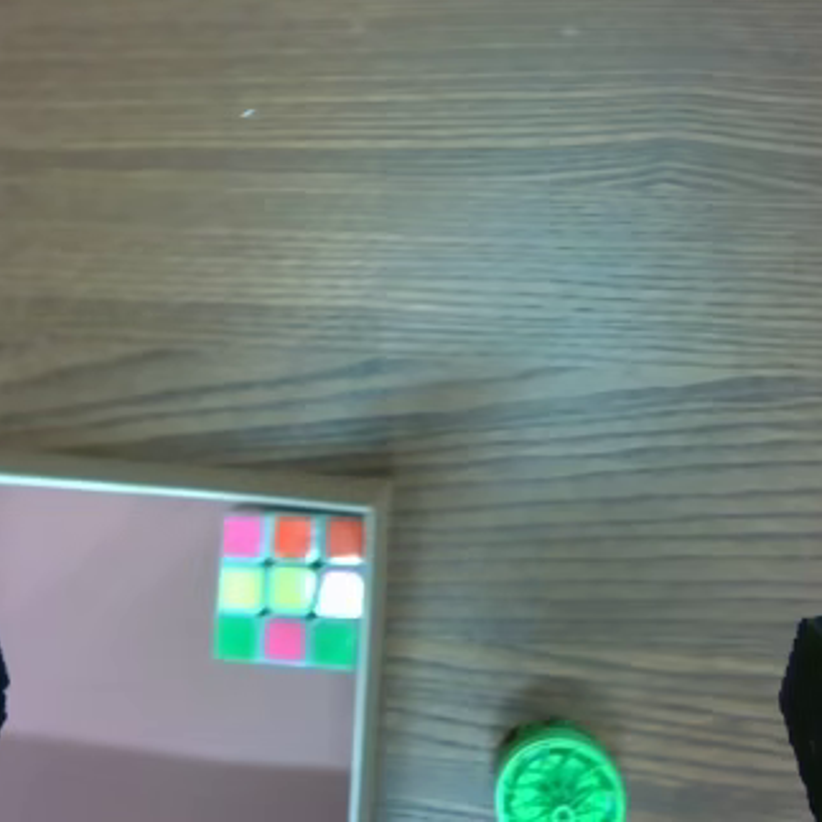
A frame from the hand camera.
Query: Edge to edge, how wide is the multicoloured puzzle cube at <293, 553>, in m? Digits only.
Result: 0.054
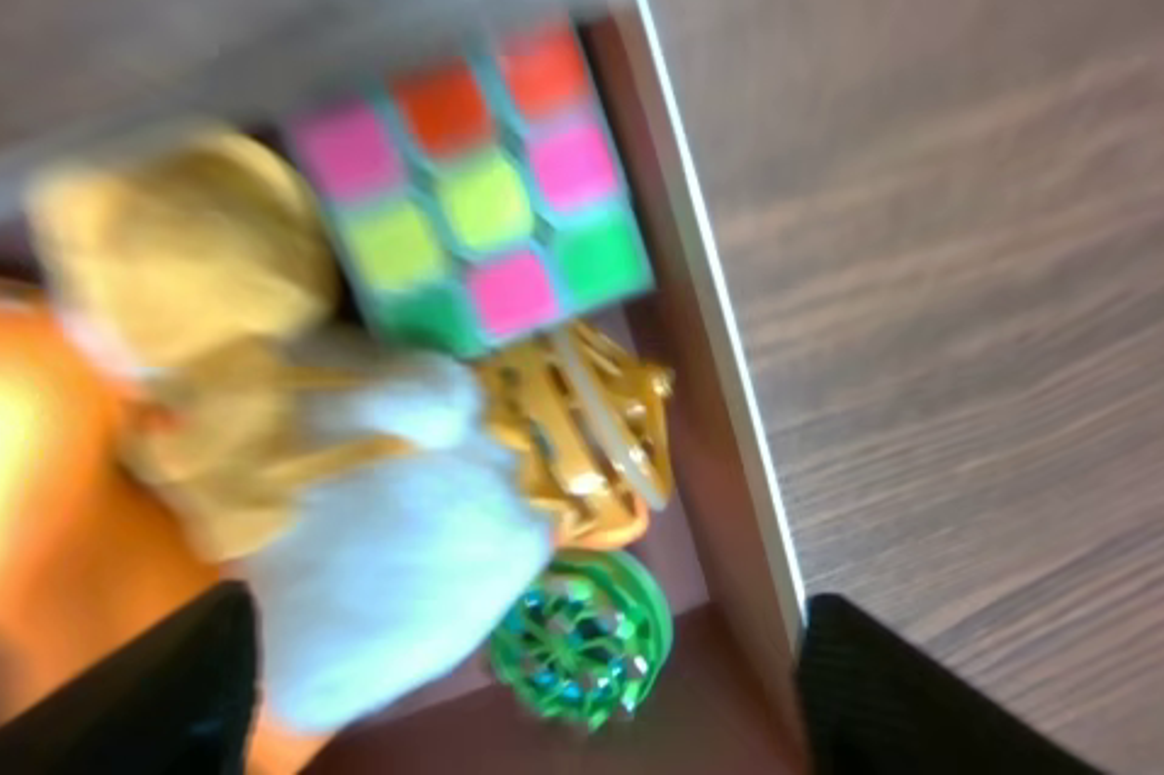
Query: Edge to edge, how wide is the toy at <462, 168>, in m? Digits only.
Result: 0.056
